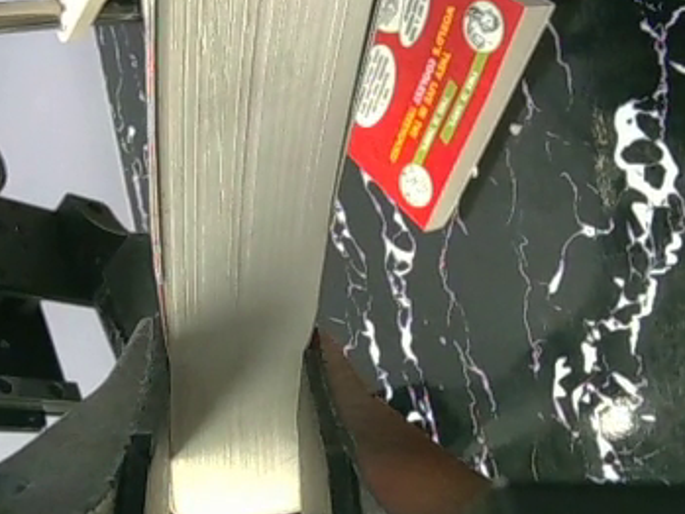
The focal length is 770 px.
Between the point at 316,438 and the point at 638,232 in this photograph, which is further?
the point at 638,232

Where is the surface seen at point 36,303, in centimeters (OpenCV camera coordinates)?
(-11.2, 1.7, 27.1)

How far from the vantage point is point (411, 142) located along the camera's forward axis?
402 mm

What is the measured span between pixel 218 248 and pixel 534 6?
26.5 cm

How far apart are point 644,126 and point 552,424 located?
15.8 centimetres

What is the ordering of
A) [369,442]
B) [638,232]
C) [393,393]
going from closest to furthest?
[369,442] < [638,232] < [393,393]

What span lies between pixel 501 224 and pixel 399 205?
0.06 meters

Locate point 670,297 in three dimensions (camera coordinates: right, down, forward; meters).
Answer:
(0.134, 0.016, 0.334)

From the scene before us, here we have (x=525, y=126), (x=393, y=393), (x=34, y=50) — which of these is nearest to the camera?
(x=525, y=126)

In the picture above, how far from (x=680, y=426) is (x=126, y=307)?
23.9cm

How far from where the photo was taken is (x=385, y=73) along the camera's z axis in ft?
1.32

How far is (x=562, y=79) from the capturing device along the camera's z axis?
34.5 centimetres

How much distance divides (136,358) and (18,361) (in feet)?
0.52

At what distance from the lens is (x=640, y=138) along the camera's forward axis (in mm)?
325

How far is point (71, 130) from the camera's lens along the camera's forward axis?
2.584ft

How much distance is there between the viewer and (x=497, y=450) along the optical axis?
1.425ft

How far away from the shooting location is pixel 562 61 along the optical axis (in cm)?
34.3

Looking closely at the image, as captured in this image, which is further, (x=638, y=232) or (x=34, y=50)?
(x=34, y=50)

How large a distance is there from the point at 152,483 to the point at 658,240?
284 mm

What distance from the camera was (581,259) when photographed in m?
0.36

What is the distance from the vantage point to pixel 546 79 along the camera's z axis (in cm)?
35.1

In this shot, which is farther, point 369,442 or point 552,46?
point 552,46

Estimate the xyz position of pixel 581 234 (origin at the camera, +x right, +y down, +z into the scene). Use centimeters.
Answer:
(10.6, -1.0, 35.8)
